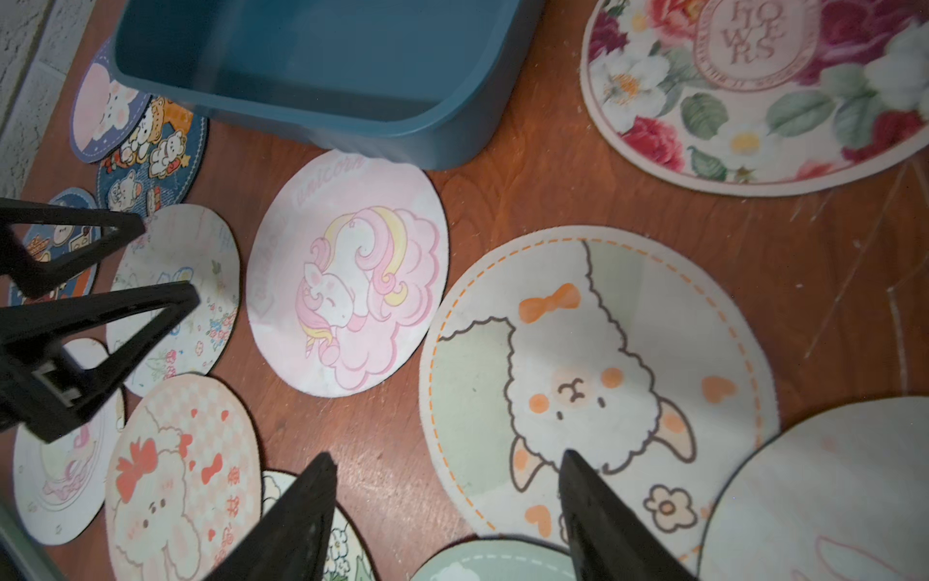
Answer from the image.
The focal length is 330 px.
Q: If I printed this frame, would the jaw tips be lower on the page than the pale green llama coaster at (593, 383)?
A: yes
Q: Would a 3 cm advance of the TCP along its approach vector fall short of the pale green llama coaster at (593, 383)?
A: yes
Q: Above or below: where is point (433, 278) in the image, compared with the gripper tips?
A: above
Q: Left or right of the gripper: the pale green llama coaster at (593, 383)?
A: right
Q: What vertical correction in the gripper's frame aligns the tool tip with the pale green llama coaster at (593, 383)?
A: 3.5 cm down
